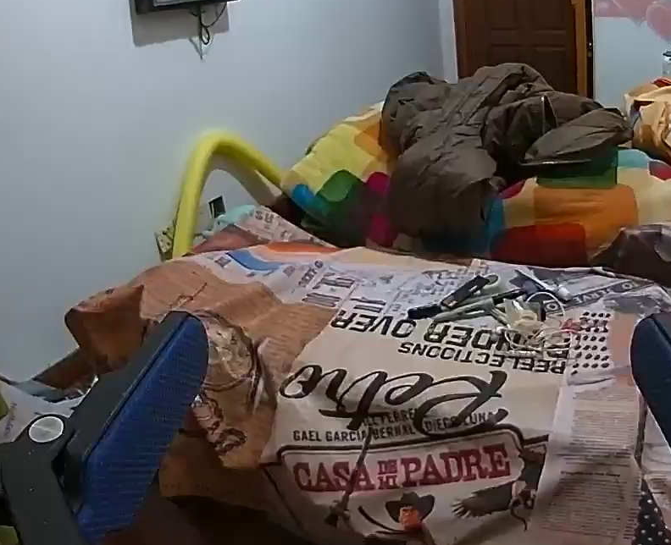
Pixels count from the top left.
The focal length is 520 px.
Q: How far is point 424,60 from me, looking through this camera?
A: From the lens, point 424,60 is about 2931 mm away.
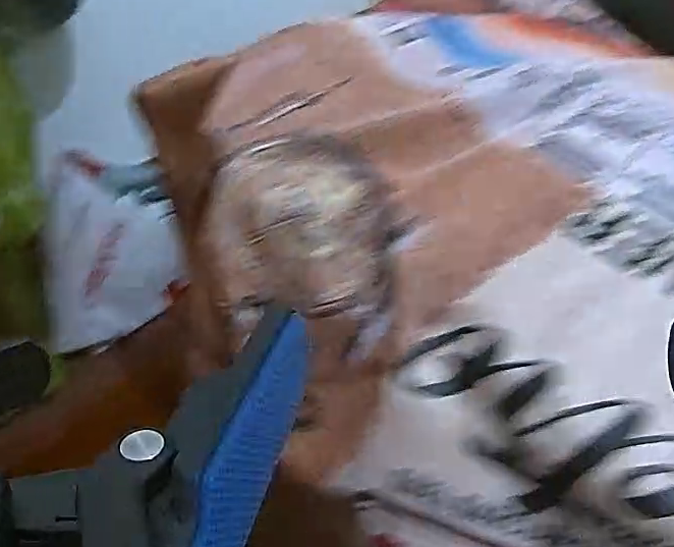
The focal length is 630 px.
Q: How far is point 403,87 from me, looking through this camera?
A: From the lens, point 403,87 is about 484 mm away.
